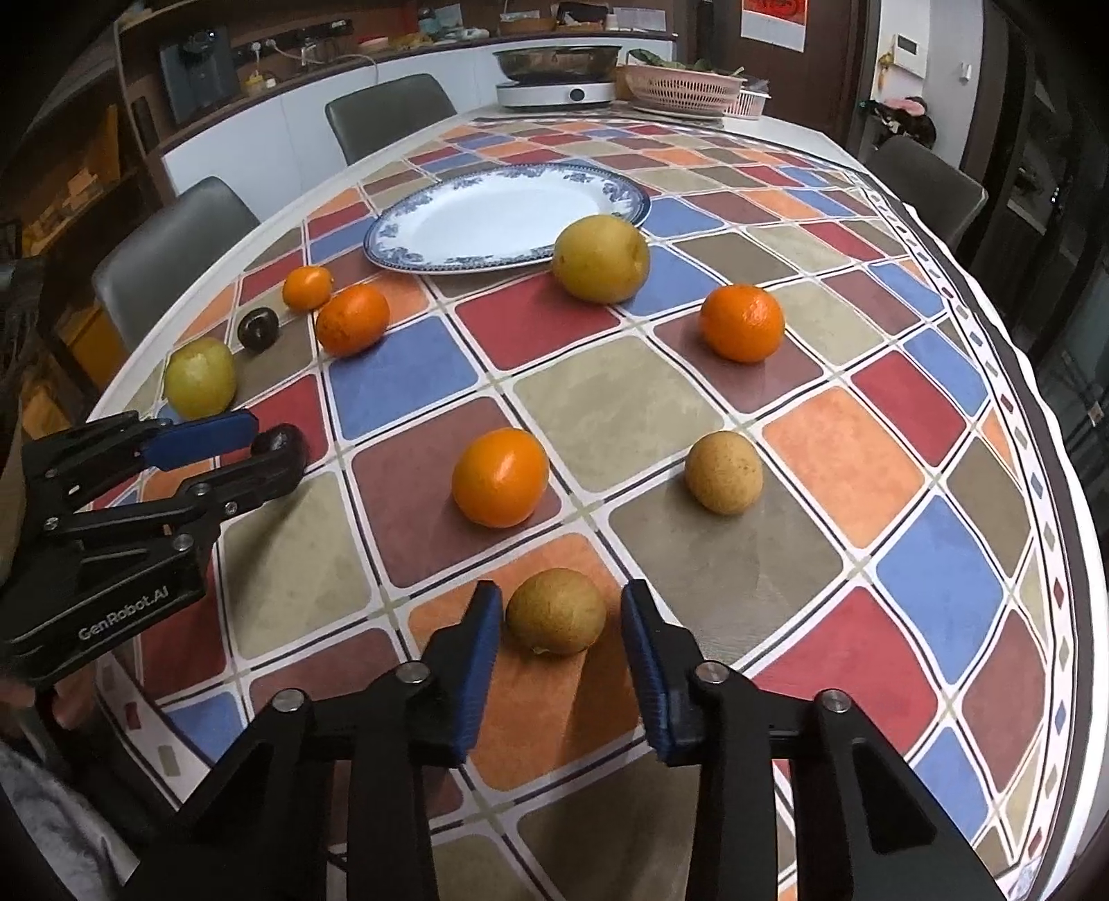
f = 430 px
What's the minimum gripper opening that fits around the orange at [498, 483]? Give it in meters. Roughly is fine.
0.03 m.
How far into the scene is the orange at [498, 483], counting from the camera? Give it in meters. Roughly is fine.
0.13 m.
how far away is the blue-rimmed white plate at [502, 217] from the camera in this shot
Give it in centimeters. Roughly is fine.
28 cm.
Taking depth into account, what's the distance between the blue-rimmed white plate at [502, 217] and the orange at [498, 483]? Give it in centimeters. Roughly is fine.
25 cm.
